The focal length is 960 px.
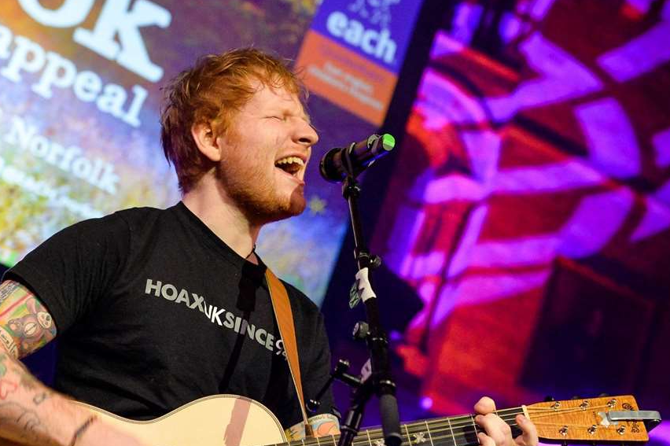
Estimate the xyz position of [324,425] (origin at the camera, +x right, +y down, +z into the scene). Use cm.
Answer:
(-3, 56, 265)

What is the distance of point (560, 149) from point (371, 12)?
19.3ft

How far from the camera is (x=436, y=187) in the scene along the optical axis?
1079cm

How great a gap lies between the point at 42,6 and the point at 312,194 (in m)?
1.91

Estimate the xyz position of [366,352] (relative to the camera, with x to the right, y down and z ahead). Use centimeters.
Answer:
(19, 81, 611)

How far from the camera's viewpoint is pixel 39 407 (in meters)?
2.13

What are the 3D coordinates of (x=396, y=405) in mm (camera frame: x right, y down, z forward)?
(126, 378, 2015)

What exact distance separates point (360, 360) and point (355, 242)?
13.2ft

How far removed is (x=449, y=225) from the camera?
10.8m

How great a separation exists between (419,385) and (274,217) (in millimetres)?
6458

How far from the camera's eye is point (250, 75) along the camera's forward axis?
3.00m

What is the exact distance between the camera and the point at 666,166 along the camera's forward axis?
39.8 ft

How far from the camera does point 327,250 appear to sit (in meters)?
5.79

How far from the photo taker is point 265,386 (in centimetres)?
258

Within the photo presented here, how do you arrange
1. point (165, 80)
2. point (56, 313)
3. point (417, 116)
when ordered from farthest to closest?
point (417, 116), point (165, 80), point (56, 313)

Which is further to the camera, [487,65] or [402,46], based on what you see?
[487,65]

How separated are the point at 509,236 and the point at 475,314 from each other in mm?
1020

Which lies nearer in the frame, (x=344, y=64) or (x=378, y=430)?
(x=378, y=430)

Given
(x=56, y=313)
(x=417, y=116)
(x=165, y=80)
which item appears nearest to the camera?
(x=56, y=313)

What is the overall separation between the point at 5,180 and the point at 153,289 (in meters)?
2.98

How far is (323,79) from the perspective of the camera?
19.4 feet

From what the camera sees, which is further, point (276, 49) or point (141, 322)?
point (276, 49)

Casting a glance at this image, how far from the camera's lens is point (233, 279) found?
263 centimetres
